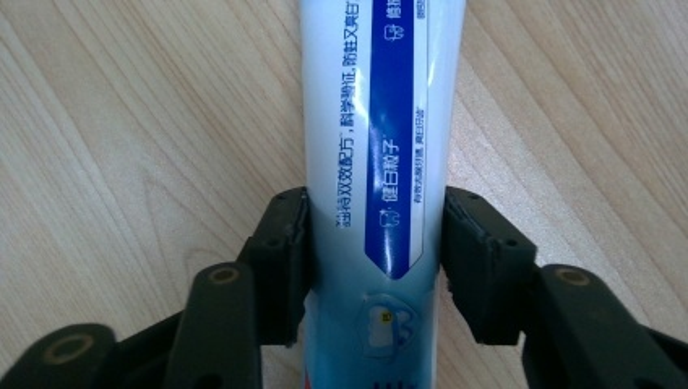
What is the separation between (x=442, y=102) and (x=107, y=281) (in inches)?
4.84

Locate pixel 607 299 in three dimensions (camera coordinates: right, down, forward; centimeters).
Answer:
(4.6, 1.8, 6.0)

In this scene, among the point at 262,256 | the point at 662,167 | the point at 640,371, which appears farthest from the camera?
the point at 662,167

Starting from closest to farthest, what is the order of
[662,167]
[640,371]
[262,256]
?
[640,371], [262,256], [662,167]

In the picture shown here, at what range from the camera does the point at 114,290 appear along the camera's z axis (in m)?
0.12

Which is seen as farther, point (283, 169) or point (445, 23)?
point (283, 169)

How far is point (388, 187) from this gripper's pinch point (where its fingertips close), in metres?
0.04

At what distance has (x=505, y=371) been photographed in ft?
0.38

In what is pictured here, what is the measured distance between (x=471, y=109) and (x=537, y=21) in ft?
0.12

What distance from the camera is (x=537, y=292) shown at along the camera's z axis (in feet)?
0.22

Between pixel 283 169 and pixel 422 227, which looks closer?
pixel 422 227

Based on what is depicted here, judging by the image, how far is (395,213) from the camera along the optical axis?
7.7 centimetres

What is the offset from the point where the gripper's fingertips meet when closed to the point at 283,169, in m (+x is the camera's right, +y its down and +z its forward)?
(-0.029, -0.017, 0.006)

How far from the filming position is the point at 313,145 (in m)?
0.08

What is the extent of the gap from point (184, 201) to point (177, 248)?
16 mm

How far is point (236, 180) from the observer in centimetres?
11.9

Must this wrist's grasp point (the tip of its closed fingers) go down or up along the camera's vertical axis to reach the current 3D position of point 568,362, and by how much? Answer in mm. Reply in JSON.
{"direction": "down", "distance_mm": 17}

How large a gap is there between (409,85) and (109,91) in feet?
0.35

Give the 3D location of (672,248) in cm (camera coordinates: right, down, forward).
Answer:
(10.6, 1.7, 11.2)

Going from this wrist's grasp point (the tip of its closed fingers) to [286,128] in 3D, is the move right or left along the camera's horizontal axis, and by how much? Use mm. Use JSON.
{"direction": "left", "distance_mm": 28}

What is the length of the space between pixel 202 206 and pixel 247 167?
0.02 meters

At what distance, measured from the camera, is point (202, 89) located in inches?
4.70

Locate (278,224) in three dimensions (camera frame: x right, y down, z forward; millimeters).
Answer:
(-14, 6, 77)

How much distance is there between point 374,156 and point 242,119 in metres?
0.06

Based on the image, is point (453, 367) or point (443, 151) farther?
point (453, 367)

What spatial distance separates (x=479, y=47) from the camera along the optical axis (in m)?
0.11

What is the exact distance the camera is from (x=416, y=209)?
7.8cm
